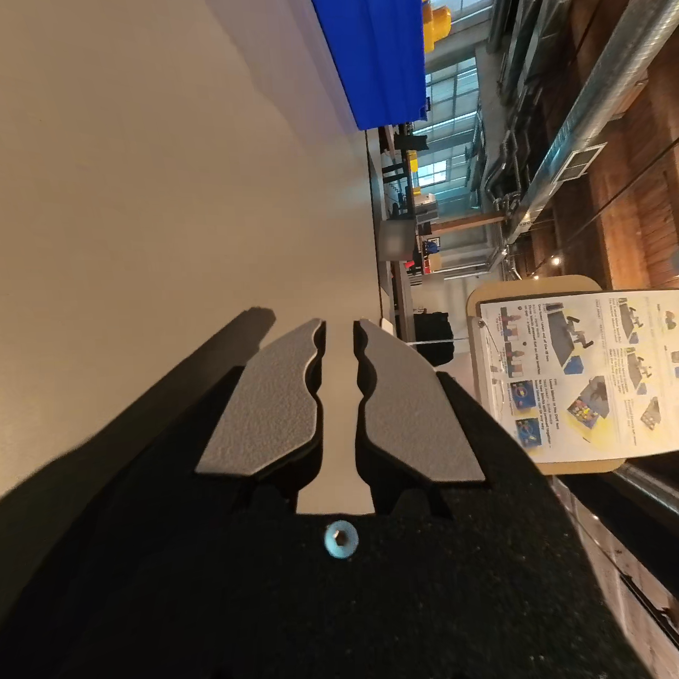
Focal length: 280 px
Is the distance from the camera to point (379, 340) greater than the distance to point (671, 49)? Yes or no?

no

please estimate depth for point (133, 75)
[centimeters]

9

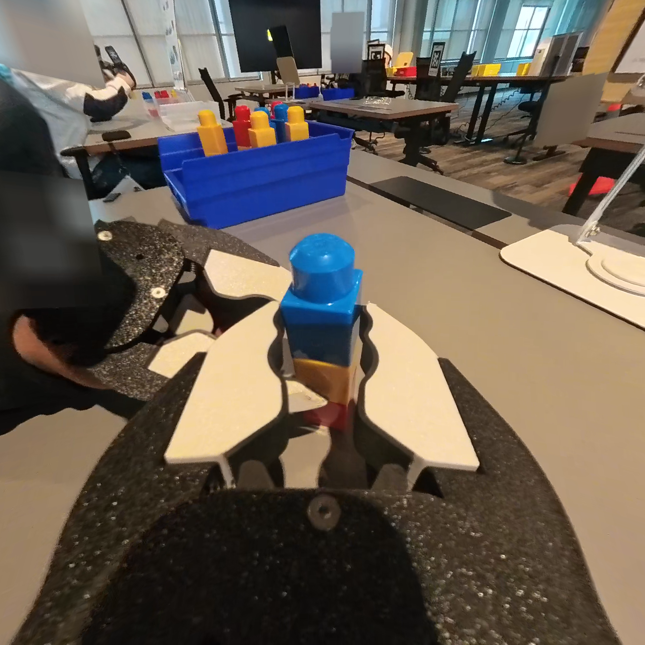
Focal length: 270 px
Is the distance from the camera to point (277, 425) greater than the distance to point (345, 339)? Yes or no?

no

please estimate depth for point (565, 63)
[centimeters]

267

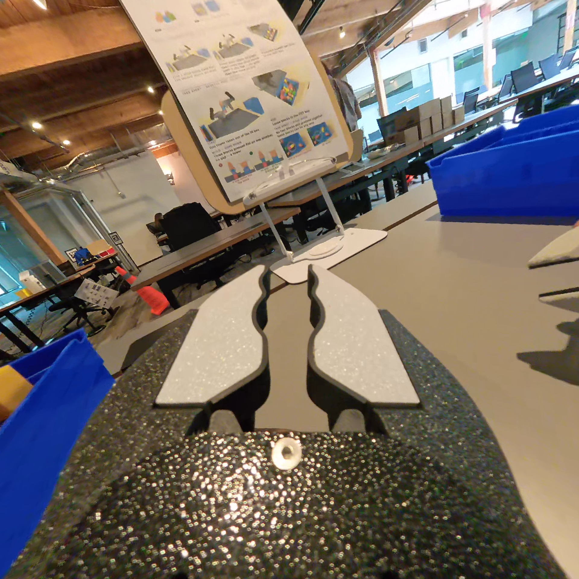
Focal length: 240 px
Is the distance from the camera to point (250, 46) greater than the distance to point (548, 451)? Yes or no?

yes

please estimate depth for point (15, 181)
[centimeters]

476

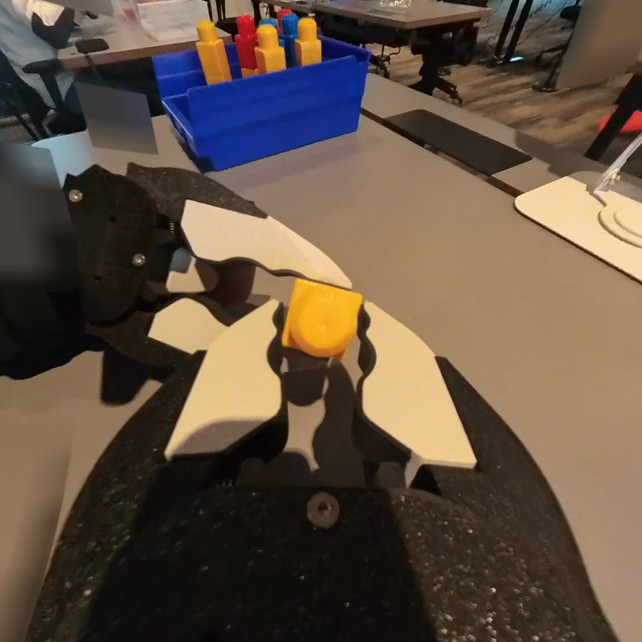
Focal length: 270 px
Is the distance from the camera to point (52, 34) greater than the distance to point (469, 242)? Yes or no?

yes

please estimate depth for point (641, 258)
[centimeters]

27

